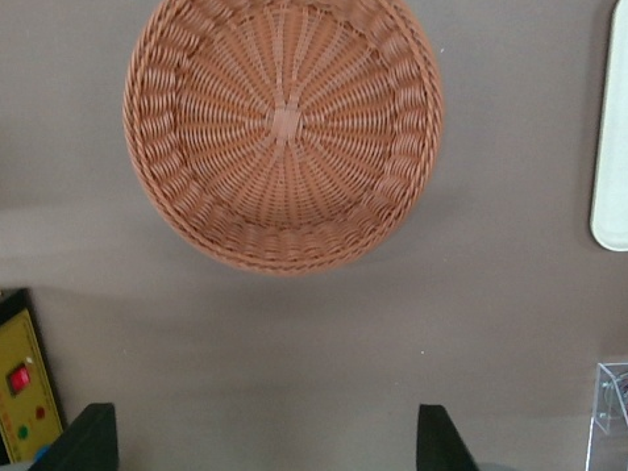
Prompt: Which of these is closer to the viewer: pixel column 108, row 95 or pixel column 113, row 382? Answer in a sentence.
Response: Pixel column 108, row 95 is nearer the lens.

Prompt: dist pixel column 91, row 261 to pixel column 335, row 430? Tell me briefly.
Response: Just about 35.1 cm.

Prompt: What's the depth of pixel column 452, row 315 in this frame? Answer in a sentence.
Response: The depth is 57.7 cm.

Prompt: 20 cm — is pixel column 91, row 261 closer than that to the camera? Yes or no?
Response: no

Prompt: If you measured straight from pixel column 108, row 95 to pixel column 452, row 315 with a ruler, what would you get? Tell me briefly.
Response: Around 43.7 cm, point to point.

